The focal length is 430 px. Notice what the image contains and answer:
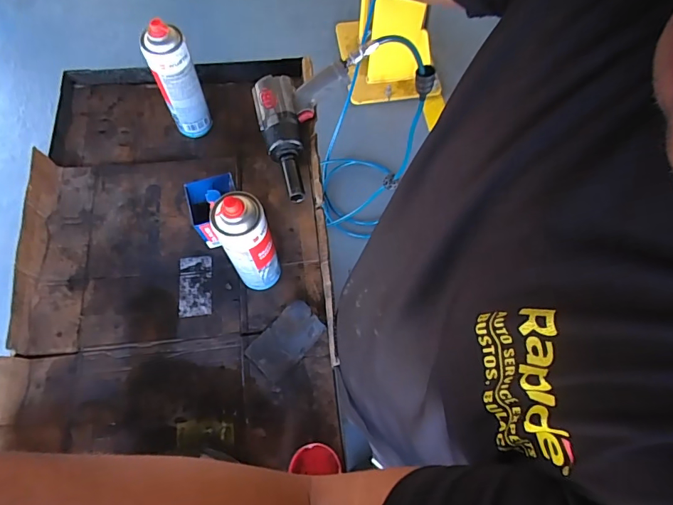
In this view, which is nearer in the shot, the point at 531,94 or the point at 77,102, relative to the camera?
the point at 531,94

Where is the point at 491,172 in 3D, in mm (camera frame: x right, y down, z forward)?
(93, -48, 257)

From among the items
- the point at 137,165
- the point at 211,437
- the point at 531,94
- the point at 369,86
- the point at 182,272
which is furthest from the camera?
the point at 369,86

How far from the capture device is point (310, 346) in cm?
64.2

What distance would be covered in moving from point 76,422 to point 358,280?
1.544ft

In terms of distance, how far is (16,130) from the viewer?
1.843 m

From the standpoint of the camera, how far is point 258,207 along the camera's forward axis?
53.2 cm

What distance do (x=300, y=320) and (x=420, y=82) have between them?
0.582m

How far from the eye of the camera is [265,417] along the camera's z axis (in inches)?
24.22

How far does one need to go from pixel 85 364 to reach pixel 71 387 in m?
0.035

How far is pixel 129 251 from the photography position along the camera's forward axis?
704 mm

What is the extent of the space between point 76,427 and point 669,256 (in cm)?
70.1

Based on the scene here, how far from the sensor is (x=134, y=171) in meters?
0.758

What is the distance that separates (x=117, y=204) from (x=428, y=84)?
0.660 m

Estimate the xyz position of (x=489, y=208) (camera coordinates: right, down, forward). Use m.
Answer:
(0.091, -0.026, 0.253)

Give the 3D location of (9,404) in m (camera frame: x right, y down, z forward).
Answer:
(-0.444, 0.206, 0.581)

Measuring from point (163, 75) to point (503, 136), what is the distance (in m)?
0.581

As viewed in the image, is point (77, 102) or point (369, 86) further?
point (369, 86)

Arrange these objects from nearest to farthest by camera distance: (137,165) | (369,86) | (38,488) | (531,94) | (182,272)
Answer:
(38,488) → (531,94) → (182,272) → (137,165) → (369,86)

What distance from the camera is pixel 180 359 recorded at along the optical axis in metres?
0.640

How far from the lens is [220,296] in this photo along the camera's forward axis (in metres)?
0.681

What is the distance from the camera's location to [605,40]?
206 mm

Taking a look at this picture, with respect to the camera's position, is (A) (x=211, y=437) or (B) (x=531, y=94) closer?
(B) (x=531, y=94)
